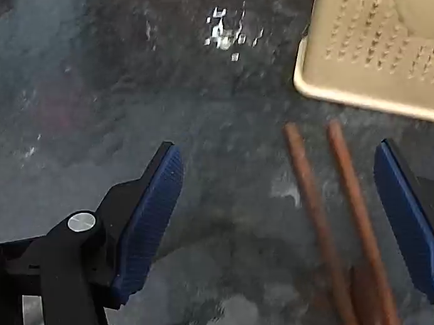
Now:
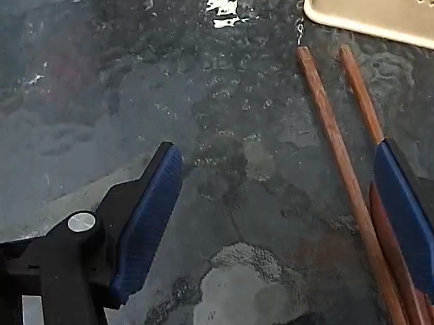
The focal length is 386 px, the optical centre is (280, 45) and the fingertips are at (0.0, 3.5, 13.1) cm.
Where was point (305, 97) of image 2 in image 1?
[292, 172]
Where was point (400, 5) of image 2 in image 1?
[390, 78]
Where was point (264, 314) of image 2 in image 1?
out of view
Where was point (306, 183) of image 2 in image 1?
[292, 239]
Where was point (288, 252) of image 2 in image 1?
[277, 300]
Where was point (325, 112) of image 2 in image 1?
[309, 189]
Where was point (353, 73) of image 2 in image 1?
[340, 149]
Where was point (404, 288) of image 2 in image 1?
out of view
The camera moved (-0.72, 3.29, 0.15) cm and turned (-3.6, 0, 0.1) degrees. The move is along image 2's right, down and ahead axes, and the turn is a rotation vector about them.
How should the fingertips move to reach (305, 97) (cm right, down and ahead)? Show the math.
Match in image 1: (292, 172)
Lens distortion: too large to triangulate
Depth by eye ≈ 22.3 cm
Right of the camera = (x − centre x) × depth ÷ focal length = (305 − 280) × 22.3 ÷ 386 = 1.4 cm
Down from the camera = (y − centre y) × depth ÷ focal length = (97 − 45) × 22.3 ÷ 386 = 3.0 cm
Offset = (right, down, depth) − fingertips = (1.4, 3.0, 22.3) − (0.0, 3.5, 13.1) = (1.4, -0.5, 9.2) cm
Would the fingertips close on that exact spot? no
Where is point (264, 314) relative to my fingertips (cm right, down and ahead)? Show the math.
Match in image 1: out of view, so can't triangulate
Depth by eye ≈ 13.3 cm
Right of the camera ≈ -0.6 cm
Down from the camera ≈ 11.2 cm
Offset = (right, down, depth) − fingertips = (-0.6, 11.2, 13.3) − (0.0, 3.5, 13.1) = (-0.6, 7.7, 0.2) cm
Would the fingertips close on that exact spot? no
